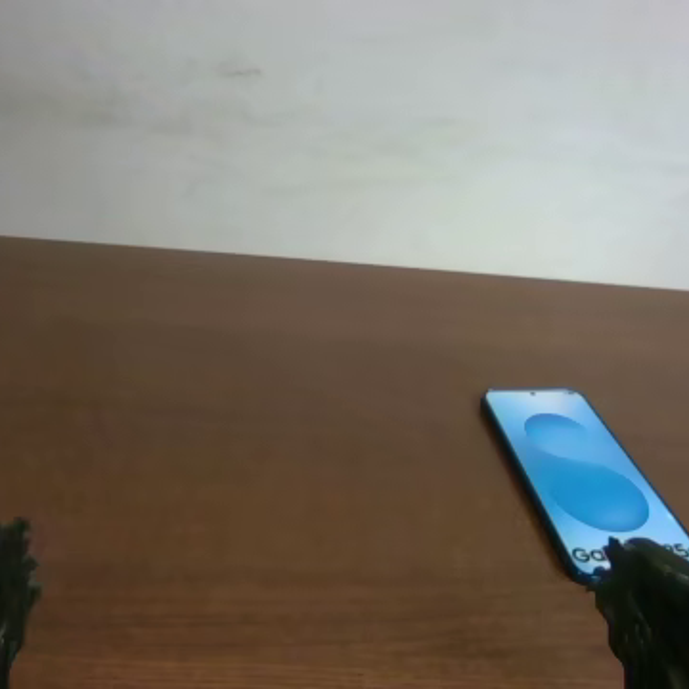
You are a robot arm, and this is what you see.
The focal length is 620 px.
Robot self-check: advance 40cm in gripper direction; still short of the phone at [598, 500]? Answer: no
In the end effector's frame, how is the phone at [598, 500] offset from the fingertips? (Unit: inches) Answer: right 6.0in, down 6.3in, forward 8.1in
